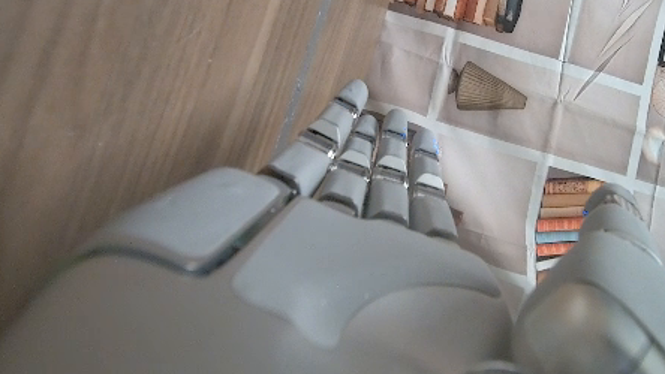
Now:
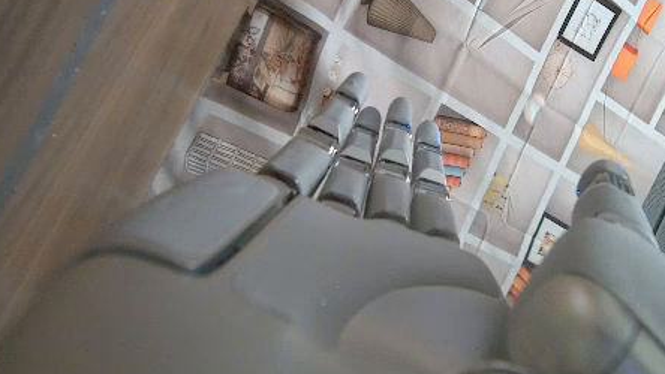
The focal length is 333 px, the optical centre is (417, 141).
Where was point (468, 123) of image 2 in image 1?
[582, 180]
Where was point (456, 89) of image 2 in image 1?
[560, 147]
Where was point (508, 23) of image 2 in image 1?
[599, 66]
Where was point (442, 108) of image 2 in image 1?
[551, 171]
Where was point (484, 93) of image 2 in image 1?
[592, 143]
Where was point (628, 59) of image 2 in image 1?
out of view
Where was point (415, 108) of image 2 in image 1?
[523, 178]
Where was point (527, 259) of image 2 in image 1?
out of view
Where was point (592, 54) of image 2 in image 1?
out of view
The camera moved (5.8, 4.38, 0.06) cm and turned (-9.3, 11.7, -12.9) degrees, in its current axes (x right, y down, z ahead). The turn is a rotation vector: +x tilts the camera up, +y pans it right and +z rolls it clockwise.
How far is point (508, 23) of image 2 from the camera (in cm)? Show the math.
Same point in image 1: (599, 66)
Lens distortion: small, but non-square pixels can throw off triangulation
Estimated depth ≈ 60.3 cm
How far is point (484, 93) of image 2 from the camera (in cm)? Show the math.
Same point in image 1: (592, 143)
Lens distortion: small
Corrected for the turn = (592, 143) rotated by (9.3, -11.7, 12.9) degrees = (515, 120)
Shift in x = 515 − 484 = 31 px
Pixels from centre = 515 − 417 = 98 px
Depth = (focal length × move right − pixels from centre × move ahead) ÷ shift = (333 × 5.8 − 98 × 0.06) ÷ 31 = (1931.4 − 5.88) ÷ 31 = 1925.52 ÷ 31 = 62.1 cm
